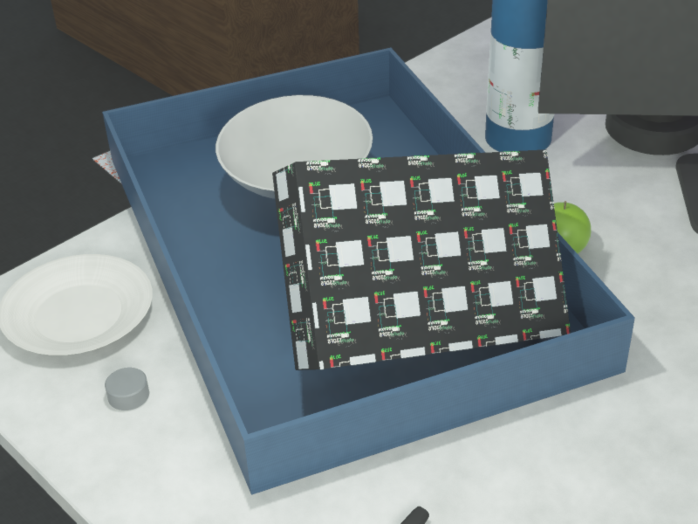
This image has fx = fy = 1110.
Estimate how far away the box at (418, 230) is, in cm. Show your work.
True span: about 18.8 cm
Edges: (410, 156), (433, 353)
Span in pixels = sqrt((433 - 410)^2 + (353 - 156)^2) = 198 px
Distance = focal length * true span / span in pixels = 1110 * 18.8 / 198 = 105.4 cm
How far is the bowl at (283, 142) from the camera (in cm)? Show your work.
True span: about 17.6 cm
Edges: (224, 169), (355, 111)
Span in pixels = sqrt((355 - 224)^2 + (169 - 111)^2) = 143 px
Distance = focal length * true span / span in pixels = 1110 * 17.6 / 143 = 136.6 cm
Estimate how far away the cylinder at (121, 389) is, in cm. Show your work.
True span: about 4.2 cm
Edges: (106, 394), (148, 383)
Span in pixels = sqrt((148 - 106)^2 + (394 - 383)^2) = 43 px
Distance = focal length * true span / span in pixels = 1110 * 4.2 / 43 = 108.4 cm
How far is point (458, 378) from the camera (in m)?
1.033
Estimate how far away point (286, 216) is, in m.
1.030
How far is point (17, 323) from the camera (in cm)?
119.5
